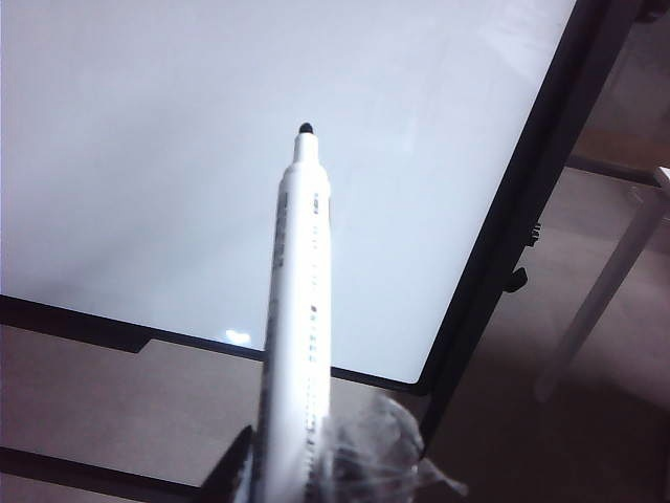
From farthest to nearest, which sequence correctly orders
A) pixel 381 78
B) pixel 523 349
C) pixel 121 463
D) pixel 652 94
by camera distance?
1. pixel 652 94
2. pixel 523 349
3. pixel 121 463
4. pixel 381 78

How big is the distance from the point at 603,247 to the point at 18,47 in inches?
94.61

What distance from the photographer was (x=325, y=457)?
0.269 ft

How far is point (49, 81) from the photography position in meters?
0.40

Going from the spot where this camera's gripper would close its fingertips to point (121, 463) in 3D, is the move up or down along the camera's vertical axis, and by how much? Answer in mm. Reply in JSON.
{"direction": "down", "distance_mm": 463}

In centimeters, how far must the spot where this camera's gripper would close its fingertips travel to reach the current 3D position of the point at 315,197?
5.3

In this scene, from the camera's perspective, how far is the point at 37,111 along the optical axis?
1.378 ft

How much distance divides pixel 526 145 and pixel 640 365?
1.62 m

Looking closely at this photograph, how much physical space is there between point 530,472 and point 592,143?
2.36 m

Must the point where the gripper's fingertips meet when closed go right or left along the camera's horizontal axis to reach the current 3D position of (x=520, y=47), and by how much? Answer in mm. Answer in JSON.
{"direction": "right", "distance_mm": 136}

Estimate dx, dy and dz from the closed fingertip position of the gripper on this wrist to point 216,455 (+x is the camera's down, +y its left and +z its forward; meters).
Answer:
(0.469, 0.299, 1.084)

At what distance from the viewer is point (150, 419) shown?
122.5 centimetres

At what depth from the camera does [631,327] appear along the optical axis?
5.912ft

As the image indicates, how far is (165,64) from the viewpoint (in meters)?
0.38

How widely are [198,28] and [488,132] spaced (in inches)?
9.28

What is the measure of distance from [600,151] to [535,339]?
1861 mm

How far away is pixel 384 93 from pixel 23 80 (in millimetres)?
307

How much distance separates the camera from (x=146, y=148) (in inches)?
16.72

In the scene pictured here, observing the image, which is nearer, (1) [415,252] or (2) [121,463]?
(1) [415,252]

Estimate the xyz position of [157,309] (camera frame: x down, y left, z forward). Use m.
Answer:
(0.067, 0.206, 0.535)

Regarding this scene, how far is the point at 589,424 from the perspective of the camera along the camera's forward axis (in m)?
1.41

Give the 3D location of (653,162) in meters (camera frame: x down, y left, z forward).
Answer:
(-0.538, -1.932, 2.953)

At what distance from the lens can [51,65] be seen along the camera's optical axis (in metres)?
0.40

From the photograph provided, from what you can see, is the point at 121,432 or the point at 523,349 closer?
the point at 121,432

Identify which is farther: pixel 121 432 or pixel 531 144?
pixel 121 432

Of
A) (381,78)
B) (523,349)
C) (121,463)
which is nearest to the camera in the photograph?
(381,78)

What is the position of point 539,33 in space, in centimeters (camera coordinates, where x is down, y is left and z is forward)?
(-15.0, -13.7, 33.1)
